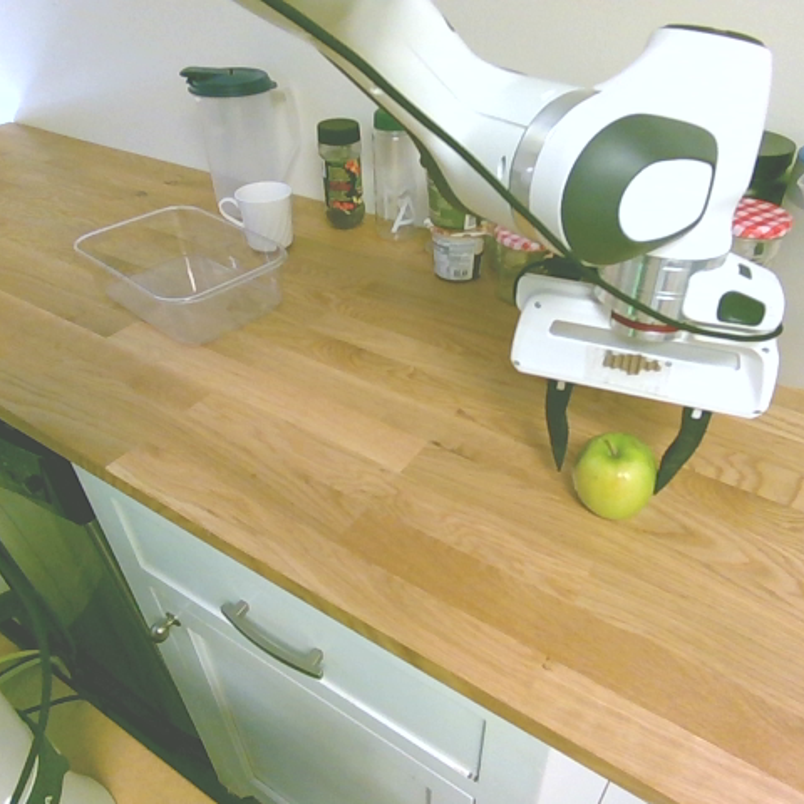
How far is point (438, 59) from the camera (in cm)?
38.5
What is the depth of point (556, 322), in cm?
51.3
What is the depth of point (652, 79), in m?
0.363
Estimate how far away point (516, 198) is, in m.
0.386
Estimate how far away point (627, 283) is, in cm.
45.2
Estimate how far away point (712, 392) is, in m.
0.492
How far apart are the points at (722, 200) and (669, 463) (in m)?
0.223
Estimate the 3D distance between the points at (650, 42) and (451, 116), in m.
0.124
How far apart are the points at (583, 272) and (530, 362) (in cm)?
8.5
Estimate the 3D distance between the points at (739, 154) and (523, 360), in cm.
21.3
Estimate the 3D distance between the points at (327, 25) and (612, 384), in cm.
34.5
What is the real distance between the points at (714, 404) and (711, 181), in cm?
18.5
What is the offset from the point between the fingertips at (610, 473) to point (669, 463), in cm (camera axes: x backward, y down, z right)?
4.0, -1.3, 3.7
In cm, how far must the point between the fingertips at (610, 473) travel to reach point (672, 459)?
6.0
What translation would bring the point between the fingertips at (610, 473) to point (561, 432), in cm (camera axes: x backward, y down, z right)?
1.6, -3.7, -4.7
